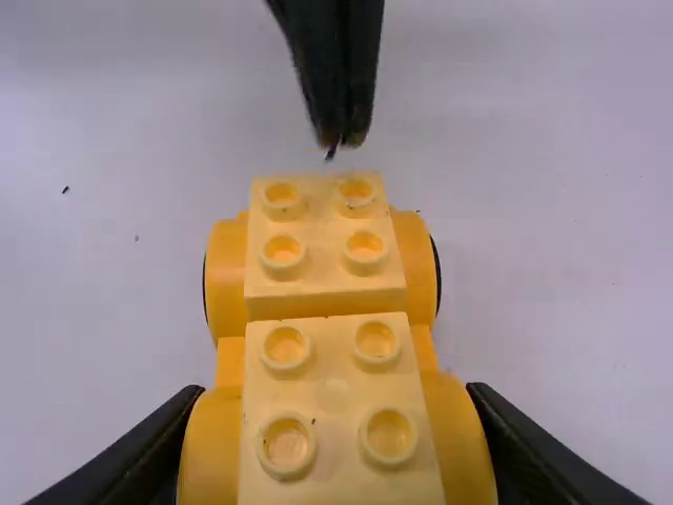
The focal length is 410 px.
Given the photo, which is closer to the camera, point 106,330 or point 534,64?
point 106,330

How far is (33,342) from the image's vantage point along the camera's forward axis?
0.391 feet

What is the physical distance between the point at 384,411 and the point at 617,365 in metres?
0.088

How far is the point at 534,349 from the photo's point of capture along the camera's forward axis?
0.397 feet

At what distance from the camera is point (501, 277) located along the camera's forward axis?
5.36 inches

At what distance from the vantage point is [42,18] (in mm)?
238

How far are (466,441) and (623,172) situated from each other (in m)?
0.149

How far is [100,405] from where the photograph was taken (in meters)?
0.109

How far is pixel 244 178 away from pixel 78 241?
0.205ft

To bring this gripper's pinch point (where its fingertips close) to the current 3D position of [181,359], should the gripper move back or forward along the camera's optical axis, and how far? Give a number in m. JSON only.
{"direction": "forward", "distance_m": 0.022}

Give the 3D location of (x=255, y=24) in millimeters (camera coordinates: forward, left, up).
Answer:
(239, 48, 136)

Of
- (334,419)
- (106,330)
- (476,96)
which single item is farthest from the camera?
(476,96)

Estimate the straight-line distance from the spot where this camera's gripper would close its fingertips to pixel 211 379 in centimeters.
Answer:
4.0

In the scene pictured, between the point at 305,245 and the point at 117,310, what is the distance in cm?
7.4

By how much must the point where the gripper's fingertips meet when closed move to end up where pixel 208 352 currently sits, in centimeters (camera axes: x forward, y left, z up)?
(2.3, 3.8, 0.7)

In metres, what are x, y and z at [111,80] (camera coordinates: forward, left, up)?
(0.201, 0.111, 0.087)

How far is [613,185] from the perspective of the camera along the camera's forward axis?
6.45 inches

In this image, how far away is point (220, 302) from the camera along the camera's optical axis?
3.81 inches

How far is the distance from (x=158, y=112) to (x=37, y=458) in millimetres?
144

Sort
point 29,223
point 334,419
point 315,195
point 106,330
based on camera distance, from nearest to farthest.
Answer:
point 334,419, point 315,195, point 106,330, point 29,223

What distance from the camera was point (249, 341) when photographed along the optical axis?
0.079m

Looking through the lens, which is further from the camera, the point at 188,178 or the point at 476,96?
the point at 476,96

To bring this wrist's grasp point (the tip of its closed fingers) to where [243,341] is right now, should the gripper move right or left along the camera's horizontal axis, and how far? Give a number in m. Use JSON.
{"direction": "left", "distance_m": 0.023}

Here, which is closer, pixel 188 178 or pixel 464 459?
pixel 464 459

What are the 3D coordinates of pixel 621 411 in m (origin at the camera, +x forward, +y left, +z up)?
(0.110, -0.077, -0.042)

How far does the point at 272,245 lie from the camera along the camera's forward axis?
90 millimetres
